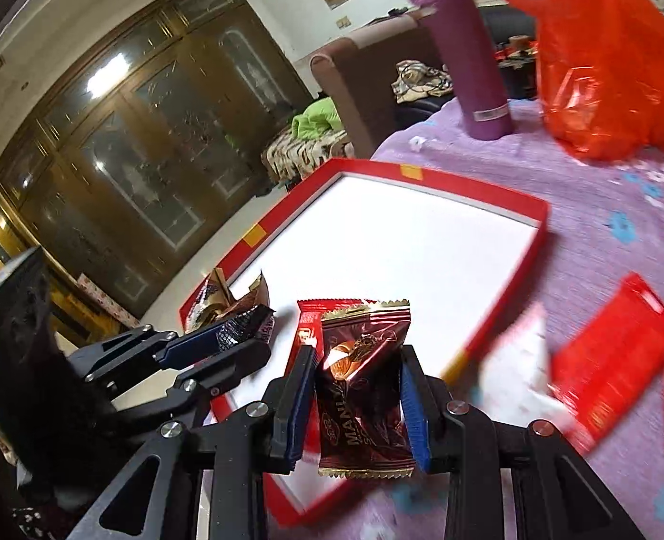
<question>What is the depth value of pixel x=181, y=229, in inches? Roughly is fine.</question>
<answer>about 109in</answer>
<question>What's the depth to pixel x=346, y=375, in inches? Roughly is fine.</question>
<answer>about 4in</answer>
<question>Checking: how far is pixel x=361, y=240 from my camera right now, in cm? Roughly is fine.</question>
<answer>about 26cm</answer>
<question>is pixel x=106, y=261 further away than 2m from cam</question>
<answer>yes</answer>
